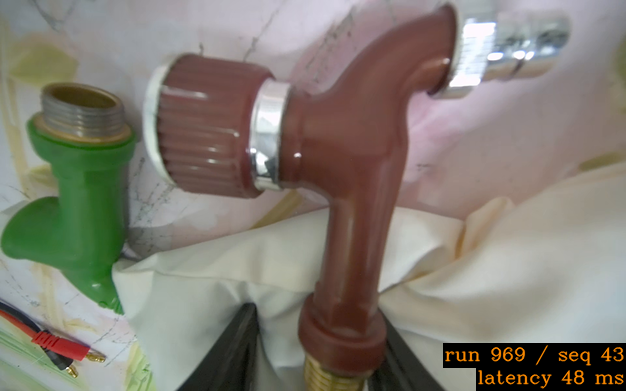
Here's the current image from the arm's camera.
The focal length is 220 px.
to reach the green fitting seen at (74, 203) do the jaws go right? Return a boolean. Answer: false
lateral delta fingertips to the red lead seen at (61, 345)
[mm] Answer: 179 left
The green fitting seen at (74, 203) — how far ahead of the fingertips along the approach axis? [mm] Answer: 11
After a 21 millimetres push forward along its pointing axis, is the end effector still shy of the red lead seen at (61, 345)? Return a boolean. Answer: true
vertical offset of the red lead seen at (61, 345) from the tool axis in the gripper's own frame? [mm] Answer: 78 down
